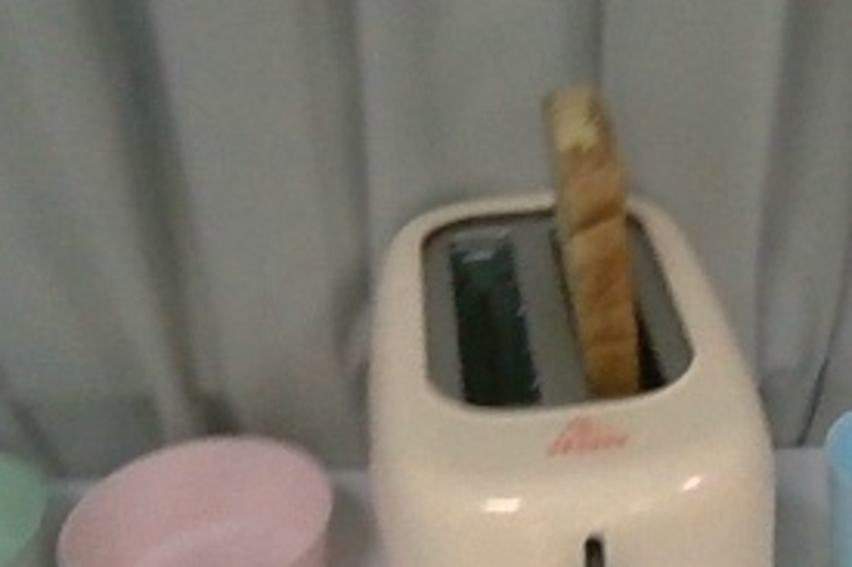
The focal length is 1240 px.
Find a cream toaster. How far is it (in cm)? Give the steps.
Pixel: (577, 540)
Edge pixels: (381, 527), (771, 501)
Apparent span = √((771 - 381)² + (527 - 501)²) = 391 px
Physical span ≈ 12.1 cm
Distance from the camera = focal length · physical span / apparent span = 1240 · 12.1 / 391 = 38.4 cm
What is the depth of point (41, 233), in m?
0.544
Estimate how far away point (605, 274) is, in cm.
41.3
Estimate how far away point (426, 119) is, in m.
0.508
